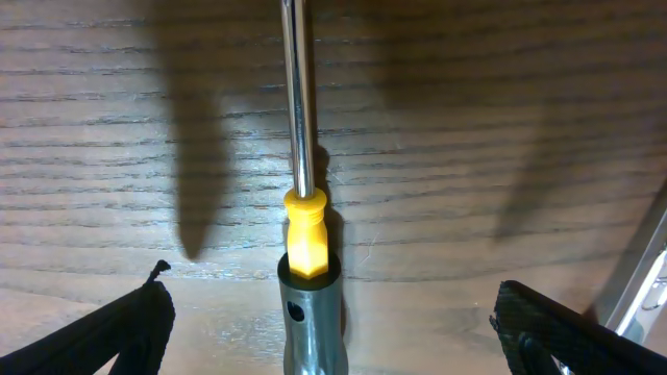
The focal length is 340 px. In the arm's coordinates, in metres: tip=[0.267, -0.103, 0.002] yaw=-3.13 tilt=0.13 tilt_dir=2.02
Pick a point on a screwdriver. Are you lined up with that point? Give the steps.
Screwdriver: pixel (309, 266)
Where the gripper would land: (329, 309)
Offset right in the image: about -0.006 m
Offset up in the image: about 0.014 m
Image right, in the arm's axes = (cos(yaw), sin(yaw)) = (cos(-3.13), sin(-3.13)) = (-1.000, -0.012)
Image up, in the arm's axes = (-sin(yaw), cos(yaw)) = (0.012, -1.000)
Move = offset right * image right + offset up * image up = -0.006 * (-1.000, -0.012) + 0.014 * (0.012, -1.000) = (0.006, -0.014) m
New position = tip + move = (0.267, -0.103) + (0.006, -0.014) = (0.273, -0.117) m
Length of the move = sqrt(0.006^2 + (-0.014)^2) = 0.015 m
Lined up (within 0.02 m)? 0.015 < 0.02, so yes
